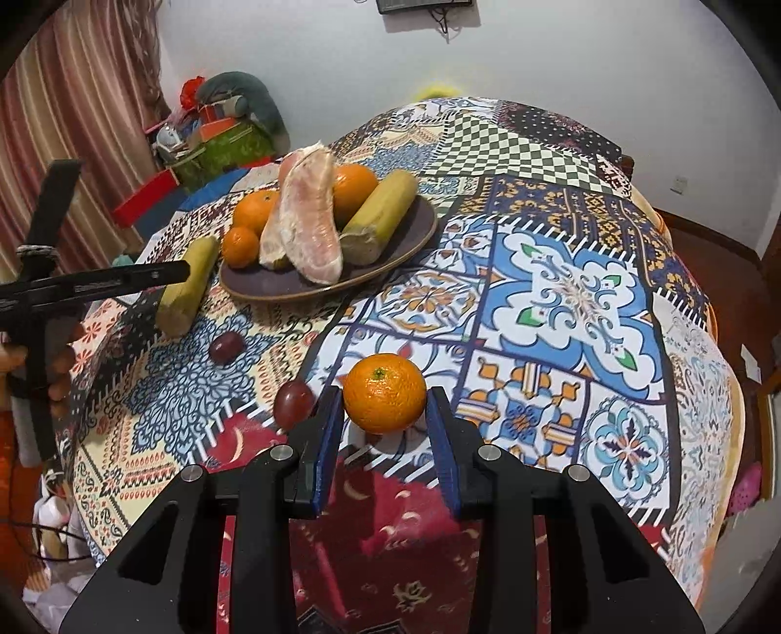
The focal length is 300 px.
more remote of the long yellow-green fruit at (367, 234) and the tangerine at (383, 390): The long yellow-green fruit.
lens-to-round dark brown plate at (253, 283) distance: 9 inches.
